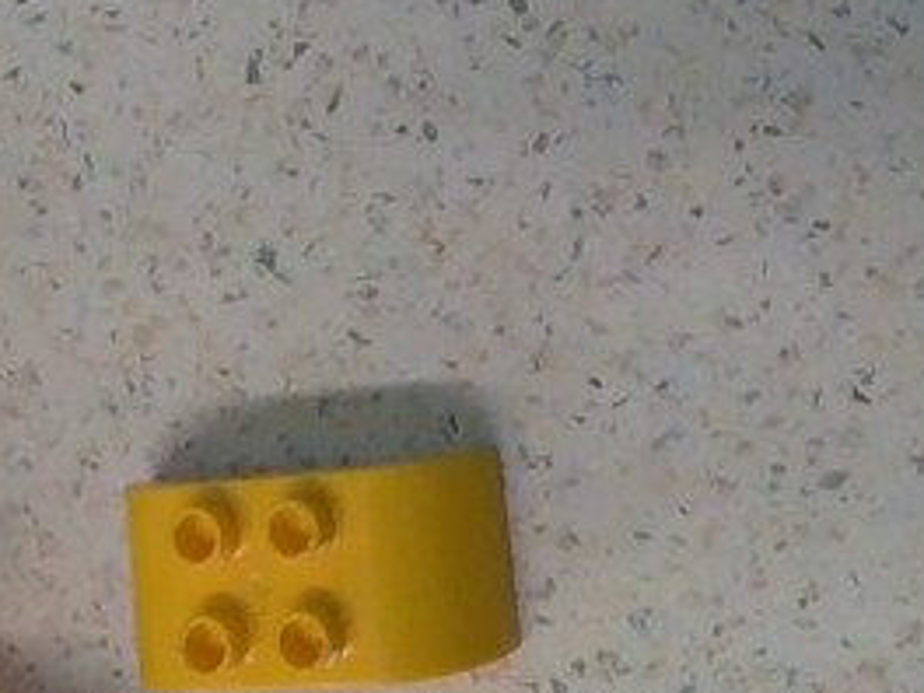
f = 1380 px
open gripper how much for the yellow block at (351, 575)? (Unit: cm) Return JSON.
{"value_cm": 3.1}
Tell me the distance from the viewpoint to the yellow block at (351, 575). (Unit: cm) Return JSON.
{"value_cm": 19.9}
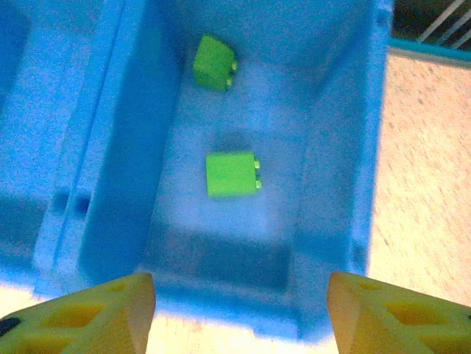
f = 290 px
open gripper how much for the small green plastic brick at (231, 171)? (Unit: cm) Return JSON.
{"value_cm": 3.8}
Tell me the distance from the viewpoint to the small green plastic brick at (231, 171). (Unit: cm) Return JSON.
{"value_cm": 22.5}
